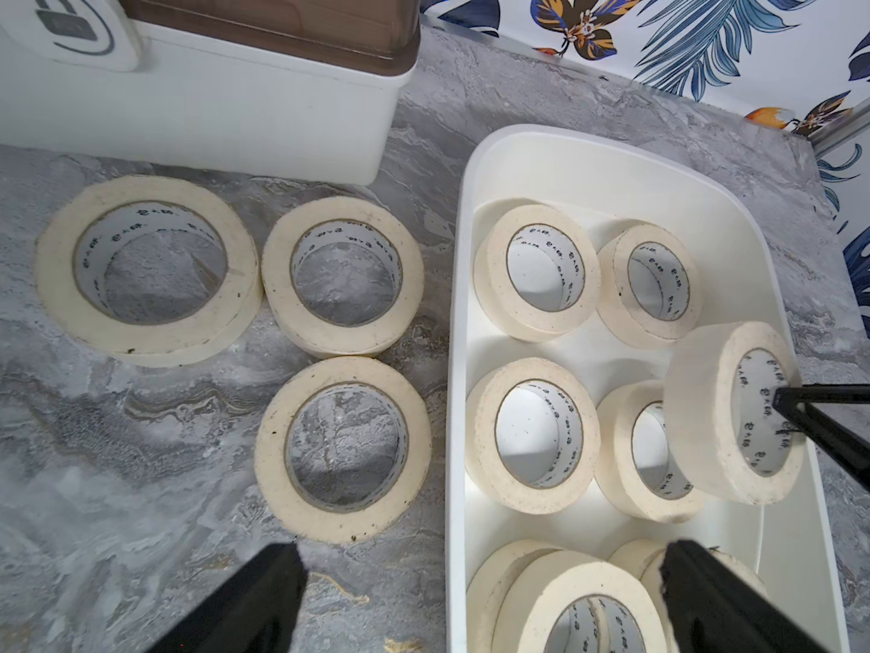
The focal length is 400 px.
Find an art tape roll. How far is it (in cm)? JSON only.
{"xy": [546, 281], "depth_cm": 40.5}
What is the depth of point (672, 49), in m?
0.519
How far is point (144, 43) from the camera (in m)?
0.204
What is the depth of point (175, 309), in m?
0.286
